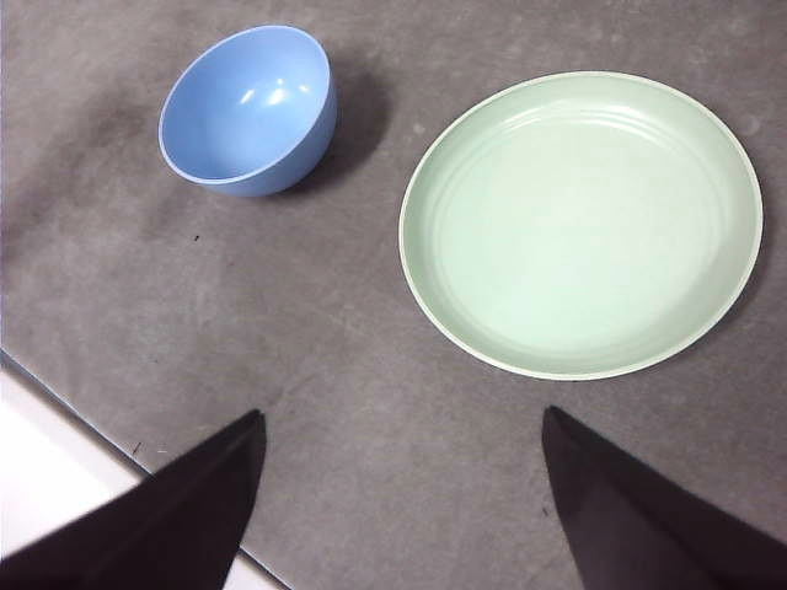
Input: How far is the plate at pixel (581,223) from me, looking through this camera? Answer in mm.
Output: 339 mm.
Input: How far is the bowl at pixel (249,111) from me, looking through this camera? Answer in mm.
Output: 443 mm.
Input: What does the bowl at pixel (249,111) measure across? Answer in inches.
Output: 5.1 in.
